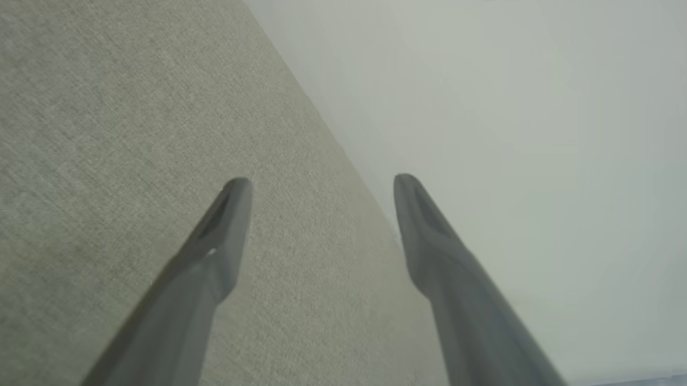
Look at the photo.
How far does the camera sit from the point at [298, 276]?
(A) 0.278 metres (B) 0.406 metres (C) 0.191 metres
A
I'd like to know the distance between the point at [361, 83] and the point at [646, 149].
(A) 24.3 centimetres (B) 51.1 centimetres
B
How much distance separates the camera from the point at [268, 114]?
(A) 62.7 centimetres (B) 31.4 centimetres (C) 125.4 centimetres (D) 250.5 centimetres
B
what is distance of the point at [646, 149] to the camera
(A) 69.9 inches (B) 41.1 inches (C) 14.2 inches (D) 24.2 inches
D
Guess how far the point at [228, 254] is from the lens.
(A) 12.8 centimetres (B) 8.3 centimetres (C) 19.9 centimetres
B
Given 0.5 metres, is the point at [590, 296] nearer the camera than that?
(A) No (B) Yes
A
